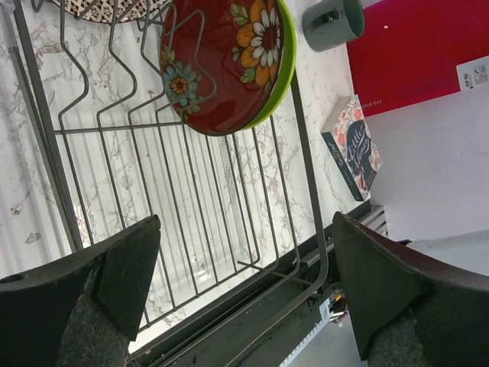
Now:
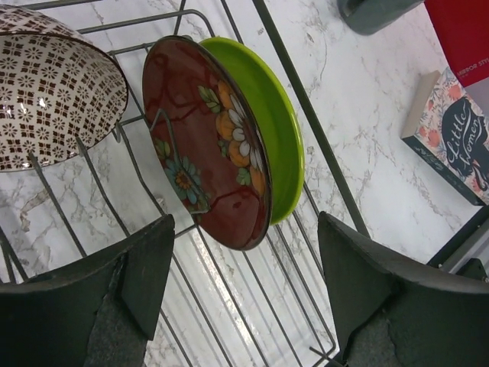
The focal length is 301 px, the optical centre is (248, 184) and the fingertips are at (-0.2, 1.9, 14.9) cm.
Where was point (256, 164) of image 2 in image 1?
[266, 62]
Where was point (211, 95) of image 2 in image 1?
[241, 12]
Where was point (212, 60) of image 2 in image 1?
out of view
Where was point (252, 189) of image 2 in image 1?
[253, 84]
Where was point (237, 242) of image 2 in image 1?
[218, 129]
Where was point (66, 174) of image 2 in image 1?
[83, 40]
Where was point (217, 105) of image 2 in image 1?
[244, 19]
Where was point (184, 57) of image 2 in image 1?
out of view
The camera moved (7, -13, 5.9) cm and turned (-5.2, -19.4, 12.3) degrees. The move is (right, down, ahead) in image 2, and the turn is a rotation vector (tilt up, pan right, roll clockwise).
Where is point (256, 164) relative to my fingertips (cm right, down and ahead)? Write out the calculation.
Same point in image 1: (266, 62)
Lens distortion: small
Corrected for the turn = (266, 62) rotated by (5.2, 19.4, -12.3) degrees = (343, 6)
Disparity in y = 6 - 164 = -158 px
Pixels from centre = 6 - 184 = -178 px
Depth = (focal length · move down - pixels from centre · move ahead) / disparity = (301 · (-13) - (-178) · 5.9) / (-158) = (-3913 - (-1050.2)) / (-158) = -2862.8 / (-158) = 18.1 cm
Right of the camera = (x - centre x) · depth / focal length = (256 - 248) · 18.1 / 301 = 0.5 cm
Down from the camera = (y - centre y) · depth / focal length = (164 - 184) · 18.1 / 301 = -1.2 cm
From the fingertips = (right, down, depth) - fingertips = (0.5, -1.2, 18.1) - (-0.2, 1.9, 14.9) = (0.7, -3.1, 3.2) cm
Between the fingers? no
